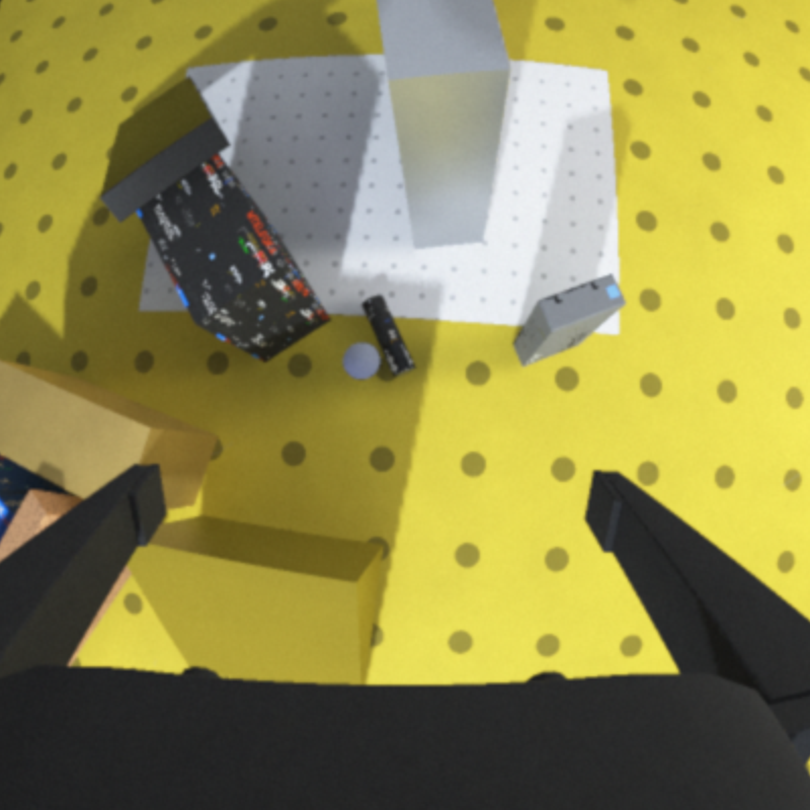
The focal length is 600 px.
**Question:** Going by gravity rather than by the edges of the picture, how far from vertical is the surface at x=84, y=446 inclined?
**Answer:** about 90 deg

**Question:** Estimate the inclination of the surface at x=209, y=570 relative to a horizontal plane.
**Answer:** about 47 deg

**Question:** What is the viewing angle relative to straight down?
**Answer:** about 6 deg

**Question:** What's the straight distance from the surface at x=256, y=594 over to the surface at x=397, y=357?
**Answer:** about 6.3 in

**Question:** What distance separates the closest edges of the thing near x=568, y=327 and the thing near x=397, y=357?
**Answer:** about 2.4 in

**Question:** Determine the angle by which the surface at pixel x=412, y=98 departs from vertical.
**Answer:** about 0 deg

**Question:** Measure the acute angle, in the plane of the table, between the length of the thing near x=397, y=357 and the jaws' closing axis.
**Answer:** about 65 deg

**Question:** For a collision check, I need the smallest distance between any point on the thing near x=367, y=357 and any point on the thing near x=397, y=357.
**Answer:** about 0.2 in

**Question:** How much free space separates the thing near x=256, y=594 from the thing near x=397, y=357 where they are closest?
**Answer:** about 4.0 in

